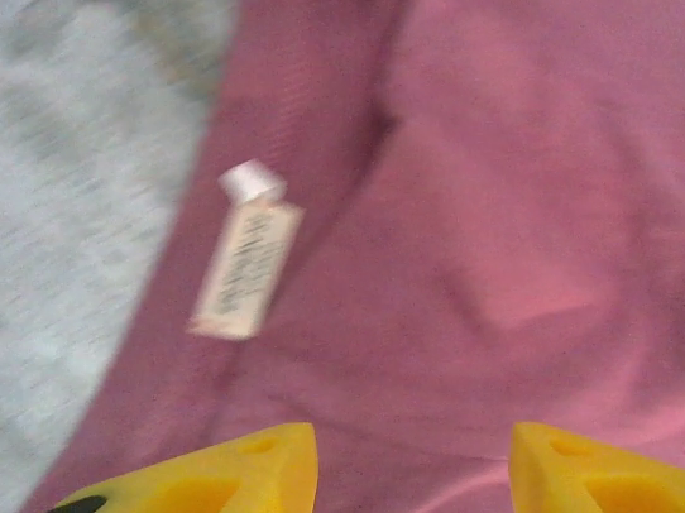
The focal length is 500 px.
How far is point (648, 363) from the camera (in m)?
0.182
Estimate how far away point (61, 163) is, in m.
0.132
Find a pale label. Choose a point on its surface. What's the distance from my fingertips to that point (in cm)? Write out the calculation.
Where the fingertips would meet: pixel (412, 450), depth ≈ 9.3 cm
Pale label: pixel (245, 269), depth ≈ 14.4 cm
Forward = object depth - fingertip depth = 14.4 - 9.3 = 5.1 cm
Right of the fingertips ≈ -4.8 cm
Down from the fingertips ≈ -3.3 cm
Distance = sqrt(forward^2 + right^2 + down^2) = sqrt(5.1^2 + (-4.8)^2 + (-3.3)^2) = 7.7 cm
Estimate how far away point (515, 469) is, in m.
0.089
